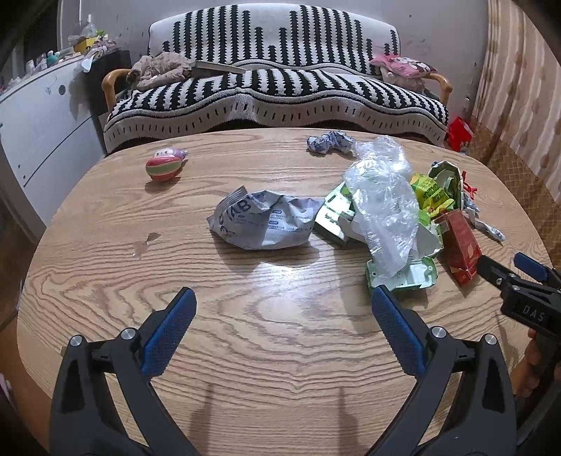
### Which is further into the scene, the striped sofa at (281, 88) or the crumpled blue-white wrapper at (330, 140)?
The striped sofa, it's more distant.

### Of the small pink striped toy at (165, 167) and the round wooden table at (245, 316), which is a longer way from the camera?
Farther: the small pink striped toy

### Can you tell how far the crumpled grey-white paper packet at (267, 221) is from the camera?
21 cm from the camera.

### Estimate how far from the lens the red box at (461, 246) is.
Roughly 19 cm.

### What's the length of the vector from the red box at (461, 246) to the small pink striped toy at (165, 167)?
Best guess: 42 cm.

